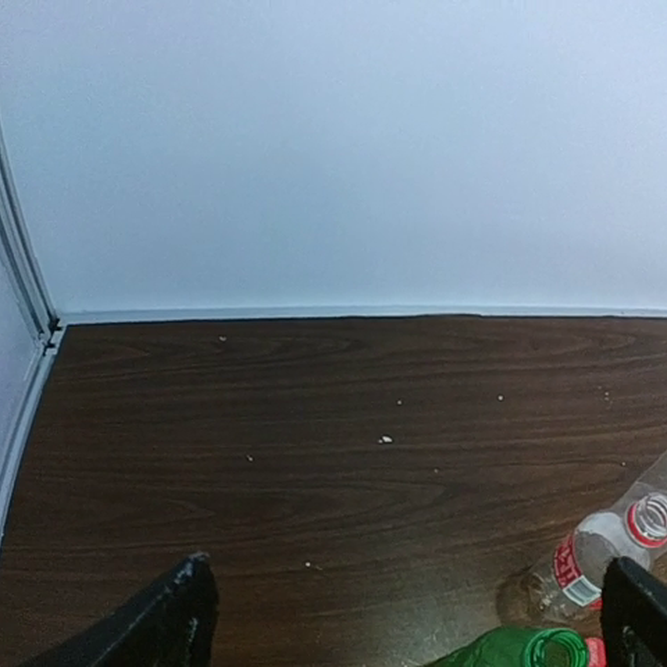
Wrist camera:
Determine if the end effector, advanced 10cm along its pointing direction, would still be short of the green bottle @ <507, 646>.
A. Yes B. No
B
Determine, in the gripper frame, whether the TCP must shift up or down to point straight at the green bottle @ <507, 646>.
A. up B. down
B
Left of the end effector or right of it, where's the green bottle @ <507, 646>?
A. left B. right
B
